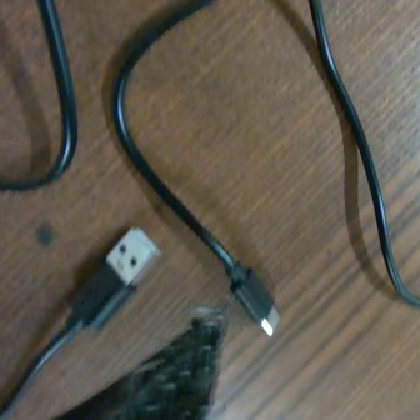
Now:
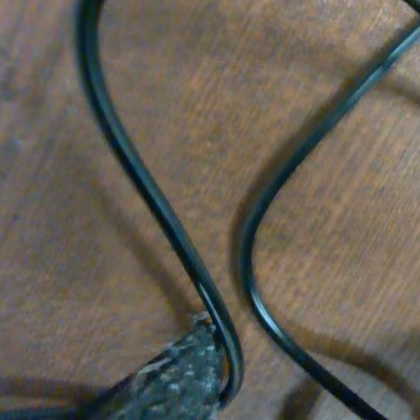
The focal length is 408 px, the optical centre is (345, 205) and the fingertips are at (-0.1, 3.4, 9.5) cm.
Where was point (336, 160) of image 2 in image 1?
[212, 32]
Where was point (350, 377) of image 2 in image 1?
[188, 202]
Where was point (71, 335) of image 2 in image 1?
out of view
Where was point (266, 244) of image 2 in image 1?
[141, 80]
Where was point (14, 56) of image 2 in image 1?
out of view
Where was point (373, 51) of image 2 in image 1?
out of view
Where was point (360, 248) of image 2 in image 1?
[216, 103]
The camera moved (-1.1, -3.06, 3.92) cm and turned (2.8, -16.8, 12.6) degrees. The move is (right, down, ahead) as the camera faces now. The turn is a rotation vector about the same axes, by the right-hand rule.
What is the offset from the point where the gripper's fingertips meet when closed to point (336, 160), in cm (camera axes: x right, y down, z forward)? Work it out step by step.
Same point in image 1: (212, 32)
Lens distortion: small
Corrected for the turn = (212, 32) rotated by (-2.8, 16.8, -12.6) degrees = (307, 82)
Disparity in y = 82 − 160 = -78 px
Pixels from centre = 82 − 205 = -123 px
Depth = (focal length × move down − pixels from centre × move ahead) / disparity = (408 × (-3.06) − (-123) × 3.92) / (-78) = (-1248.48 − (-482.16)) / (-78) = -766.32 / (-78) = 9.8 cm
Right of the camera = (x − centre x) × depth / focal length = (336 − 345) × 9.8 / 408 = -0.2 cm
Down from the camera = (y − centre y) × depth / focal length = (160 − 205) × 9.8 / 408 = -1.1 cm
From the fingertips = (right, down, depth) − fingertips = (-0.2, -1.1, 9.8) − (-0.1, 3.4, 9.5) = (-0.1, -4.5, 0.3) cm
If I closed now, would that point be between the fingertips? no
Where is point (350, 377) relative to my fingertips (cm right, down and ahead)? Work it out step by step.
Same point in image 1: (188, 202)
Lens distortion: small
Corrected for the turn = (188, 202) rotated by (-2.8, 16.8, -12.6) degrees = (319, 241)
Disparity in y = 241 − 377 = -136 px
Pixels from centre = 241 − 205 = 36 px
Depth = (focal length × move down − pixels from centre × move ahead) / disparity = (408 × (-3.06) − 36 × 3.92) / (-136) = (-1248.48 − 141.12) / (-136) = -1389.6 / (-136) = 10.2 cm
Right of the camera = (x − centre x) × depth / focal length = (350 − 345) × 10.2 / 408 = 0.1 cm
Down from the camera = (y − centre y) × depth / focal length = (377 − 205) × 10.2 / 408 = 4.3 cm
From the fingertips = (right, down, depth) − fingertips = (0.1, 4.3, 10.2) − (-0.1, 3.4, 9.5) = (0.2, 0.9, 0.7) cm
If I closed now, would that point be between the fingertips? maybe
